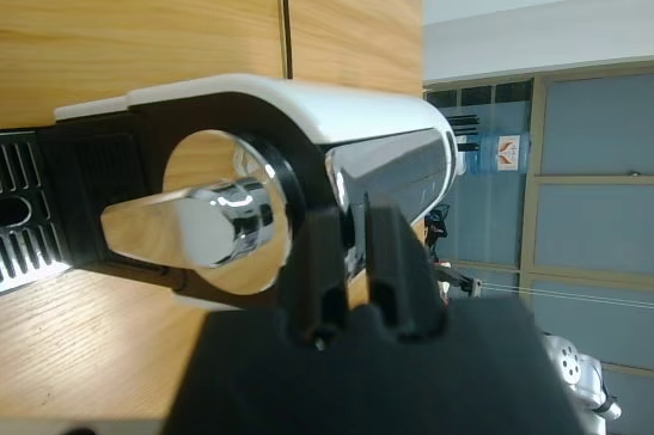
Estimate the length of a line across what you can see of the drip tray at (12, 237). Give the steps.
Physical size ≈ 8.4 cm
Edges: (14, 132), (14, 287)
Size in the image = 287 - 132 = 155 px
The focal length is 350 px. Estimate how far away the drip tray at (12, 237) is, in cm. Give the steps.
Distance from the camera = focal length · physical size / size in the image = 350 · 8.4 / 155 = 19.0 cm
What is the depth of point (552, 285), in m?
1.596
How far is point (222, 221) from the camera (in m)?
0.117
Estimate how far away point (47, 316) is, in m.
0.228
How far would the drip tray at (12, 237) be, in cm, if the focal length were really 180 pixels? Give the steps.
Distance from the camera = focal length · physical size / size in the image = 180 · 8.4 / 155 = 9.8 cm
